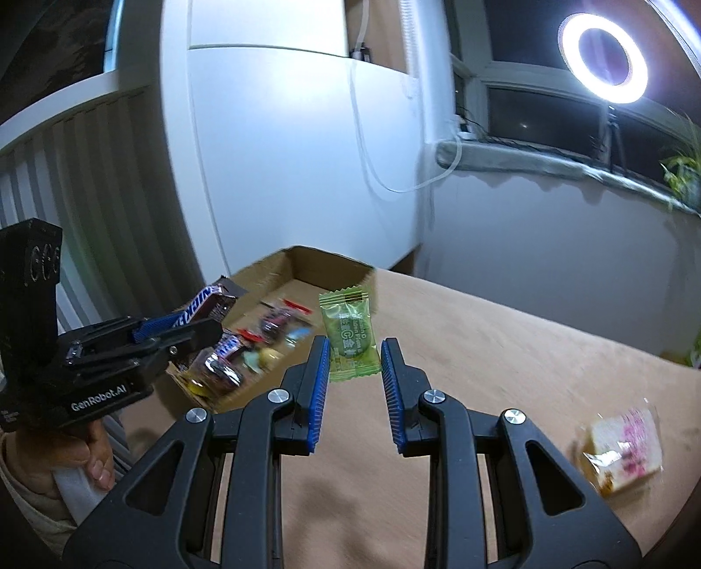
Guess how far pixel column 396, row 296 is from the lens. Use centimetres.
The camera is 38.9 cm from pixel column 396, row 296.

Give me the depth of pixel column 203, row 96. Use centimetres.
24.0 cm or so.

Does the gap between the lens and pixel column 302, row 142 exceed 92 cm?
No.

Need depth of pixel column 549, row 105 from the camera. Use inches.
Close to 34.1 in.

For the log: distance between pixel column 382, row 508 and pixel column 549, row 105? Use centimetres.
It comes to 159.6 cm.

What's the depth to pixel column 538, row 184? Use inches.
Around 21.4 in.

